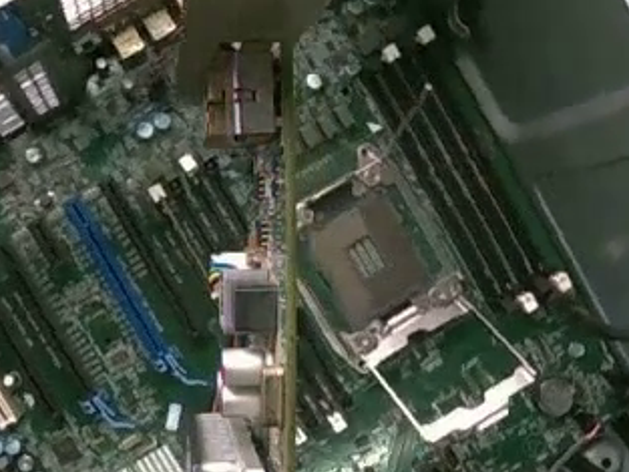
- How long would a straight line from the spot at (187, 264) to the spot at (613, 430) be, in inches?
= 10.0
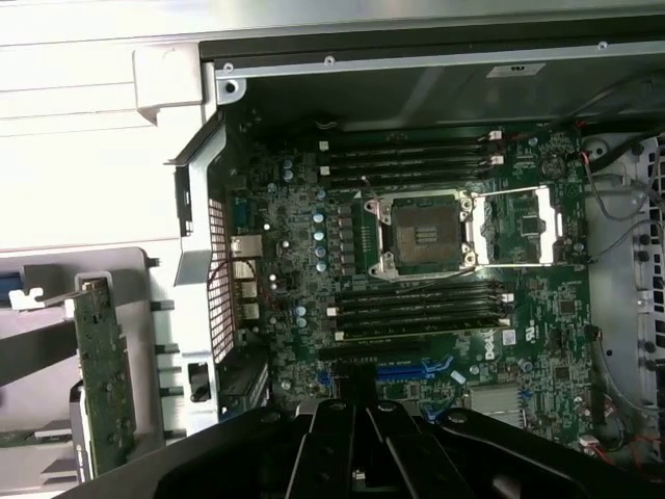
- How long would a straight line from the spot at (582, 287) to the spot at (445, 18) be, in inches?
= 10.7
